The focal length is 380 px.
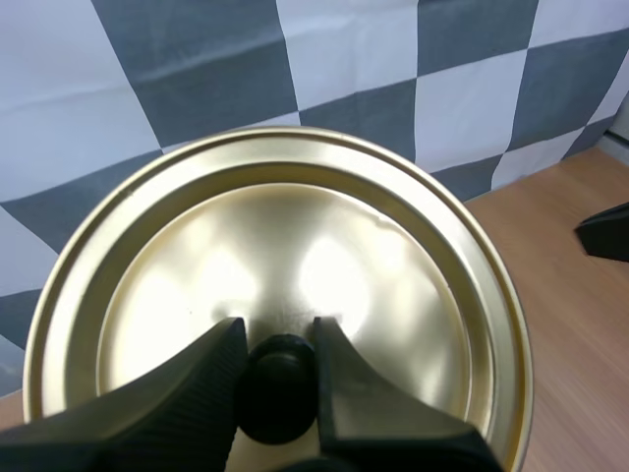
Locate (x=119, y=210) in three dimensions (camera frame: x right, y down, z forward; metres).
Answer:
(-0.075, -0.009, 0.141)

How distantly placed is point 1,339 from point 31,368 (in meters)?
0.55

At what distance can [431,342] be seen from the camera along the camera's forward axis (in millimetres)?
144

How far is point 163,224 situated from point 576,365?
1.657ft

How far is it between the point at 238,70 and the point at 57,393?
34.1 centimetres

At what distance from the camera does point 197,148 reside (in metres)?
0.14

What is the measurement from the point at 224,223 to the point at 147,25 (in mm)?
283

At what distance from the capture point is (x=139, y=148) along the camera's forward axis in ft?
1.31

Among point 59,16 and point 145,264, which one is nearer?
point 145,264

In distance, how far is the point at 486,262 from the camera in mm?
140

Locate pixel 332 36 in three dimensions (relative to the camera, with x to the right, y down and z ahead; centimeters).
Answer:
(1.2, -21.2, 40.6)

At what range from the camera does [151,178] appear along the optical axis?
0.14m

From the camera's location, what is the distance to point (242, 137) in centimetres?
14.6

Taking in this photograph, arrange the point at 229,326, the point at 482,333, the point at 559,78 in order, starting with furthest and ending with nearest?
the point at 559,78 > the point at 482,333 > the point at 229,326

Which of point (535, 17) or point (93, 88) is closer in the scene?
point (93, 88)

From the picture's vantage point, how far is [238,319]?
4.84 inches

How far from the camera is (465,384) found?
5.58 inches

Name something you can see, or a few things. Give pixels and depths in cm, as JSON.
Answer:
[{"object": "gold lid", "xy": [335, 246], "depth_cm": 14.9}]
